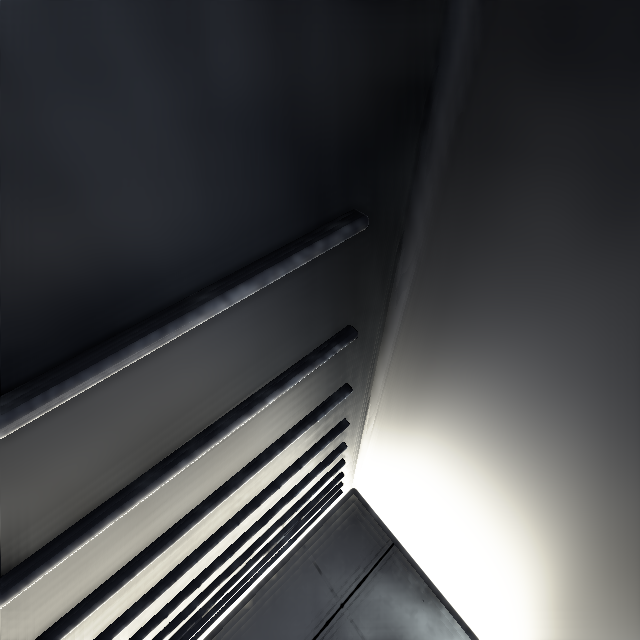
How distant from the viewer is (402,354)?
43.4cm

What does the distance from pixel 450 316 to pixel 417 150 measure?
0.553 ft

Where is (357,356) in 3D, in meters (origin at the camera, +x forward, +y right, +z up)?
(0.406, 0.051, -0.050)

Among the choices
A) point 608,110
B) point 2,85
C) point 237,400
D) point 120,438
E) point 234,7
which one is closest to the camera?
point 2,85

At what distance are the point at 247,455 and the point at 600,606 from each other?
49.7 centimetres

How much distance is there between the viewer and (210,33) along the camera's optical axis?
0.110 metres

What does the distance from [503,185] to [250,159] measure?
0.583 ft

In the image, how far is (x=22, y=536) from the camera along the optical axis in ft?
0.644

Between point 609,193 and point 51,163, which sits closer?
point 51,163

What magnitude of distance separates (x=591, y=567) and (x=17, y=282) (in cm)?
59.5

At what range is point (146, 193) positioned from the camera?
12.7cm

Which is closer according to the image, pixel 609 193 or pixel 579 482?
pixel 609 193

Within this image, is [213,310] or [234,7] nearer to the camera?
[234,7]

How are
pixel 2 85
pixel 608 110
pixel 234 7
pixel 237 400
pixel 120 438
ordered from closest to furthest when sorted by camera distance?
pixel 2 85 → pixel 234 7 → pixel 608 110 → pixel 120 438 → pixel 237 400

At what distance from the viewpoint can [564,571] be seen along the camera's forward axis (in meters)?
0.408

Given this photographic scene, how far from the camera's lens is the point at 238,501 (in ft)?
1.430

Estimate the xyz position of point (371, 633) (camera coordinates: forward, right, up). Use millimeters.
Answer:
(1041, 180, -1094)

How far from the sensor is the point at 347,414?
548mm

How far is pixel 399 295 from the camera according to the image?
0.358 m

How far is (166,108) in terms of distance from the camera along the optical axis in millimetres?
114

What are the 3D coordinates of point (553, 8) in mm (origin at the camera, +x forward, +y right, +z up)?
(151, 118, 158)

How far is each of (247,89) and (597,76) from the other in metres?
0.176

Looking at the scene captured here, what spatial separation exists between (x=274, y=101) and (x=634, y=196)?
7.83 inches
